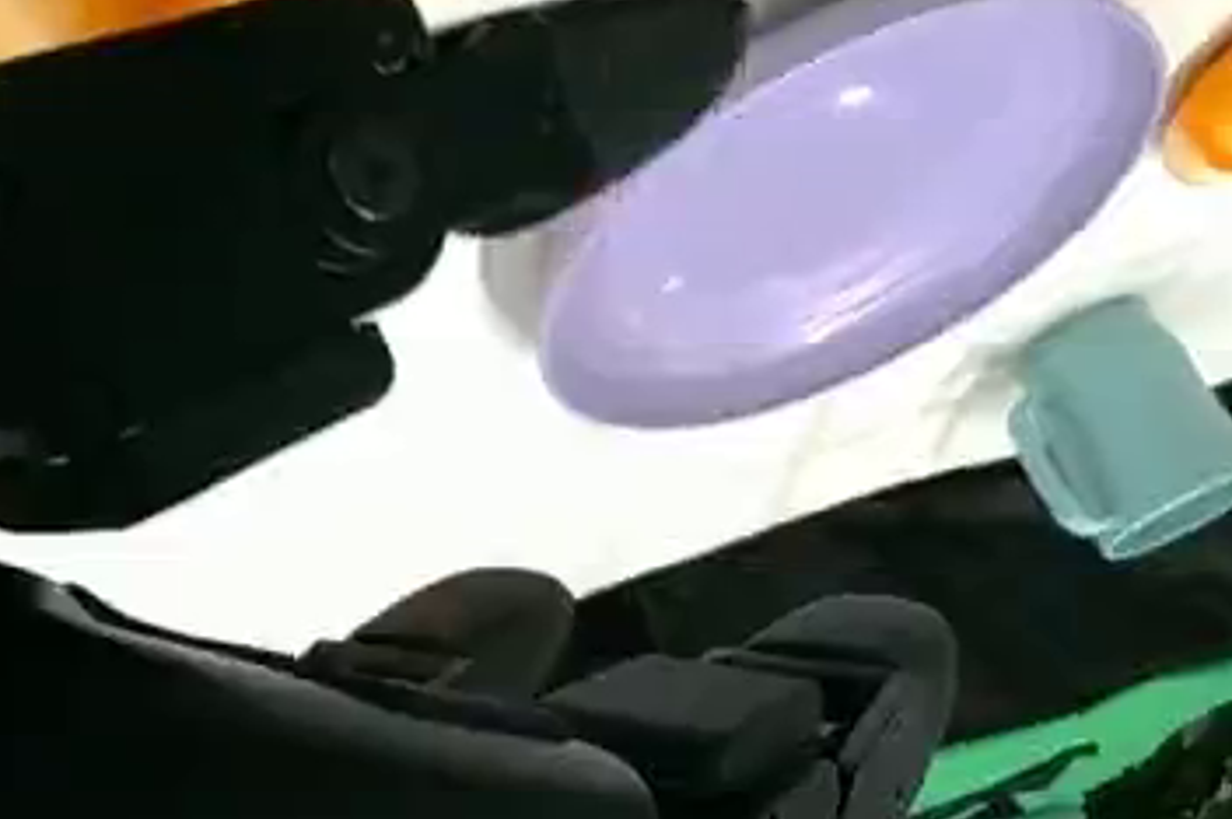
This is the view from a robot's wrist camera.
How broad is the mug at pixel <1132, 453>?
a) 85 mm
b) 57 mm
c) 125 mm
a
